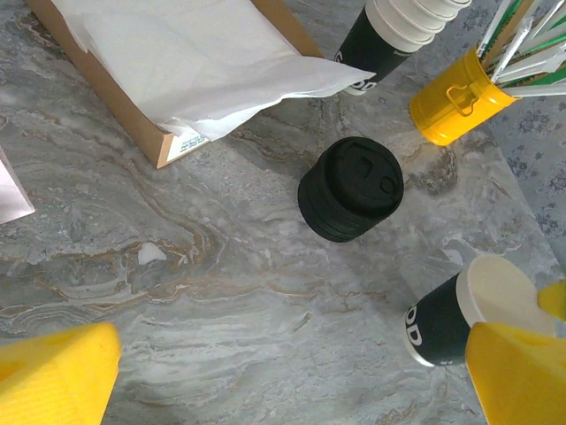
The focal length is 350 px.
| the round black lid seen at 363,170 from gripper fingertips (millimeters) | 259 |
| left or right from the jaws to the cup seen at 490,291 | right |
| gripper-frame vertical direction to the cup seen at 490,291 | down |
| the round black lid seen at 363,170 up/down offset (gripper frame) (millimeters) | down 34 |
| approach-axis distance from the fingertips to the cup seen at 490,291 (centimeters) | 15.9 |
